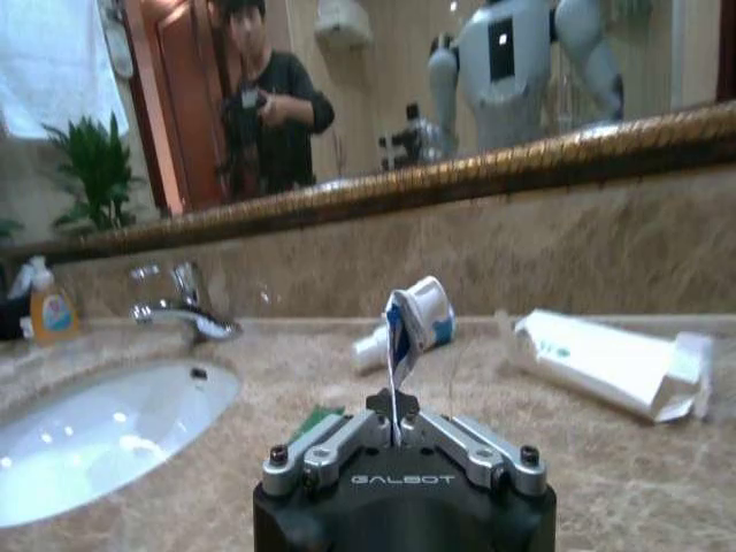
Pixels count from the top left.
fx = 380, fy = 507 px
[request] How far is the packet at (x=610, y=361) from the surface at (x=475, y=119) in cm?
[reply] 100.6
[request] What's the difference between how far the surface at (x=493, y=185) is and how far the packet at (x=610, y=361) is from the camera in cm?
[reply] 16.8
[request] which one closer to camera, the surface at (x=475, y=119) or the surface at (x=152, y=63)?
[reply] surface at (x=475, y=119)
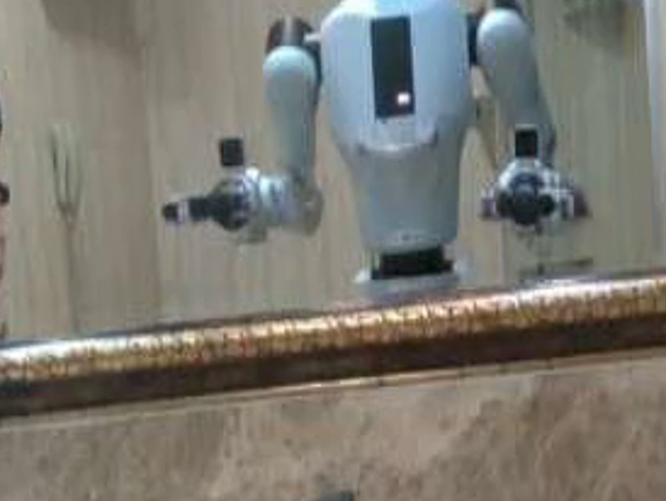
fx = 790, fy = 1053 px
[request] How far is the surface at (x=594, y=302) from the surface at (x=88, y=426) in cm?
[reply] 45.5
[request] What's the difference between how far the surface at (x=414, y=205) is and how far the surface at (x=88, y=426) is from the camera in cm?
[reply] 68.8
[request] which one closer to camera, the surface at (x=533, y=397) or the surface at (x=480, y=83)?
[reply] surface at (x=533, y=397)
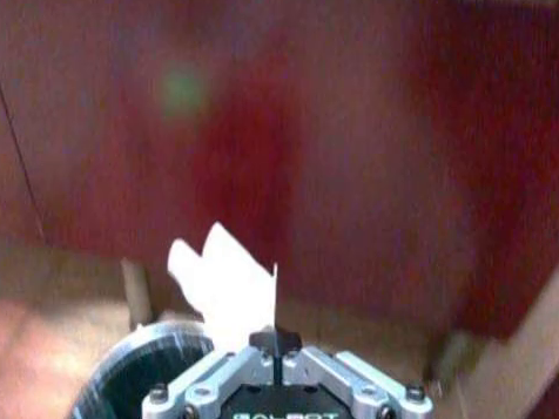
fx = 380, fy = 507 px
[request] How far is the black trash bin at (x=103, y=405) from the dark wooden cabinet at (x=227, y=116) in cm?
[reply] 30.0
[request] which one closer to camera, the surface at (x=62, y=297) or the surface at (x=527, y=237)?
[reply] surface at (x=527, y=237)
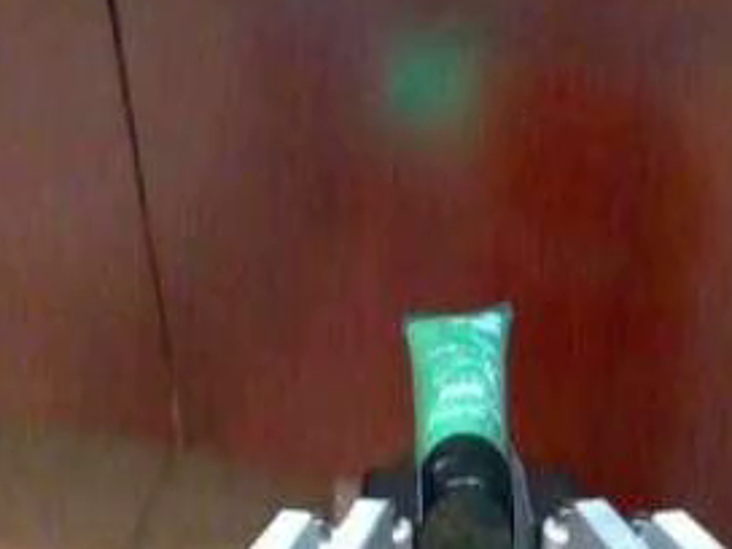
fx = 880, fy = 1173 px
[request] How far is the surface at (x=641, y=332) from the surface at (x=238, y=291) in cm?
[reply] 26.9
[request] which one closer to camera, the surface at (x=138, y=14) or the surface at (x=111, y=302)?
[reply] surface at (x=138, y=14)
